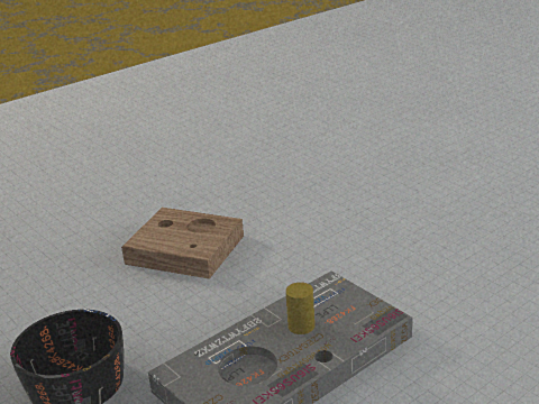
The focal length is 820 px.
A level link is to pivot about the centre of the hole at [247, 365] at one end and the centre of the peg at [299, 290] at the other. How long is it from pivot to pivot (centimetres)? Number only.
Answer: 4.5
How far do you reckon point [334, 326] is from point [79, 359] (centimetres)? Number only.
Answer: 15.2
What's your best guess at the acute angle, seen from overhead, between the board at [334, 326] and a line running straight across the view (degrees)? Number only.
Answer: 39
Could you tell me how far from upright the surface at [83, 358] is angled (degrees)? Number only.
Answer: 90
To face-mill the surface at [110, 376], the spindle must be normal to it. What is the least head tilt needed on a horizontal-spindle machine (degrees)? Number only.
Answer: 8
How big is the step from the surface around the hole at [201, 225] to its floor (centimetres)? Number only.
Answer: 0.4
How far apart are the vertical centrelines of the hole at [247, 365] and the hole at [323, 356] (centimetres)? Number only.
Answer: 4.3
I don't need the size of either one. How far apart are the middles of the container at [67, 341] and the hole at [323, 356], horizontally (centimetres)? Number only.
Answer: 14.3
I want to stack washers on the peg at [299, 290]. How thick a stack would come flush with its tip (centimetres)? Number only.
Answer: 2.6
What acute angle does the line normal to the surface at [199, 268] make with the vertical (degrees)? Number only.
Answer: 90
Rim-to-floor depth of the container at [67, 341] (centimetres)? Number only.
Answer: 2.7
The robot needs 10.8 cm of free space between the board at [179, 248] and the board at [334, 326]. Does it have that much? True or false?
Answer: False.
